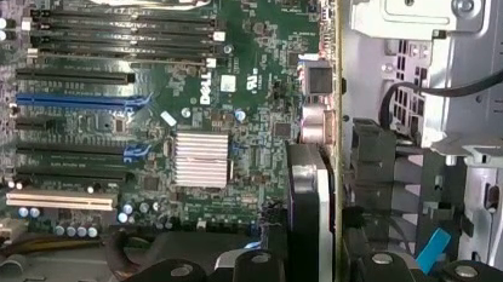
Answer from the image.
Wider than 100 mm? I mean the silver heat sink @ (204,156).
No
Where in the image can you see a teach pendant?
There isn't a teach pendant in this view.
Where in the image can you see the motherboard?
(204,65)
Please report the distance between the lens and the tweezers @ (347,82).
I can't tell, because I don't see any tweezers.
